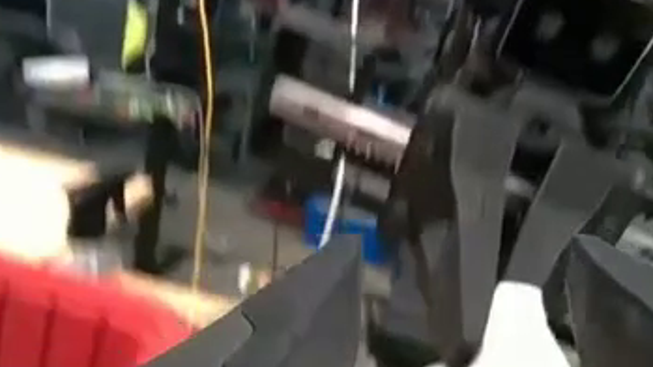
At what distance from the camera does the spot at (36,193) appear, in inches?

~37.7 inches

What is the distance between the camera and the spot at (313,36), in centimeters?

~20.1 centimeters

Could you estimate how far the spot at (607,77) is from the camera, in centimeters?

~18.9 centimeters

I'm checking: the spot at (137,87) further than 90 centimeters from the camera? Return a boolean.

True

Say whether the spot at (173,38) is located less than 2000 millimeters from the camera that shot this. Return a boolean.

False

